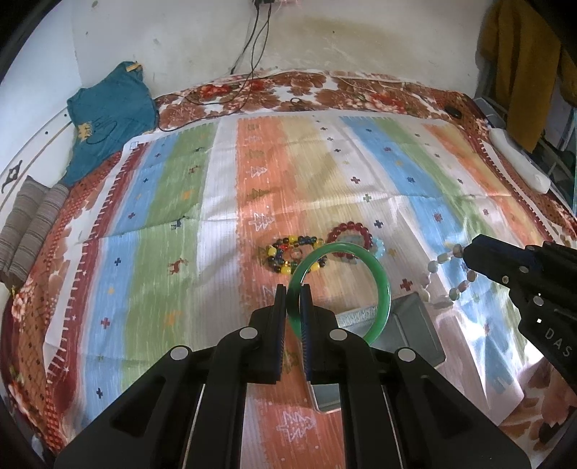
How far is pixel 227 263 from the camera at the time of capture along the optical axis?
0.31 metres

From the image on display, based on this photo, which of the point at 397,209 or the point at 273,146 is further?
the point at 273,146

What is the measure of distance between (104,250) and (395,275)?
0.51 meters

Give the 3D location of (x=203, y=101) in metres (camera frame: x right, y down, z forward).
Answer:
(-0.339, -0.525, 0.684)

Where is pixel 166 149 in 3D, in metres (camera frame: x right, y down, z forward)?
(-0.353, -0.247, 0.512)

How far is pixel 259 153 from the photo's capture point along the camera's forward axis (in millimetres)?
476

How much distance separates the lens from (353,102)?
69.5 centimetres

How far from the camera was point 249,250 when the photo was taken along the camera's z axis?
325mm

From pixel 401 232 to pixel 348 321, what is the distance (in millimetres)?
208

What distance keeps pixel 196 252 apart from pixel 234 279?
0.08 meters

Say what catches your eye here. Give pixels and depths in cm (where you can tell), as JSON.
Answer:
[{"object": "green bangle", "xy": [382, 285]}, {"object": "grey metal tray", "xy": [415, 325], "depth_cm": 21.3}]

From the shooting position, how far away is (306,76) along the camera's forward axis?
73.6 centimetres

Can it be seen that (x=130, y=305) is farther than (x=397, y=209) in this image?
No

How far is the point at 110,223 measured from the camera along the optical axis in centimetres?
35.6

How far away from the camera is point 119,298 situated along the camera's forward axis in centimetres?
26.1

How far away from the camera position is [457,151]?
0.55 m

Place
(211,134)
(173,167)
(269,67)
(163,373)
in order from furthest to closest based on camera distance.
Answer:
1. (269,67)
2. (211,134)
3. (173,167)
4. (163,373)

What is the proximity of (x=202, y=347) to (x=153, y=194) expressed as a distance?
33.8cm
